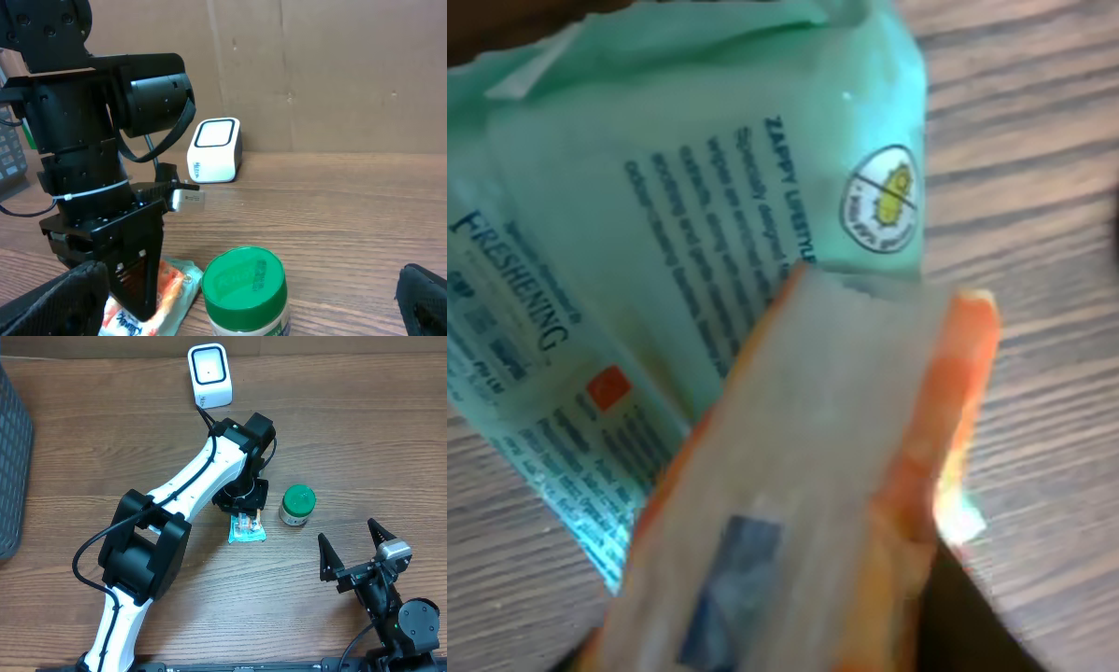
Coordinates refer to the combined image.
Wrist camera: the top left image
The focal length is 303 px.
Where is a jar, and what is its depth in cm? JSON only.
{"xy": [248, 289], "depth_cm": 22.3}
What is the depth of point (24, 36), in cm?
20.1
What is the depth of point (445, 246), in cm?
34.8
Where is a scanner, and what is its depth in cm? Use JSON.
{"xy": [213, 148], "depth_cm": 55.1}
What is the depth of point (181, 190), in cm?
29.2
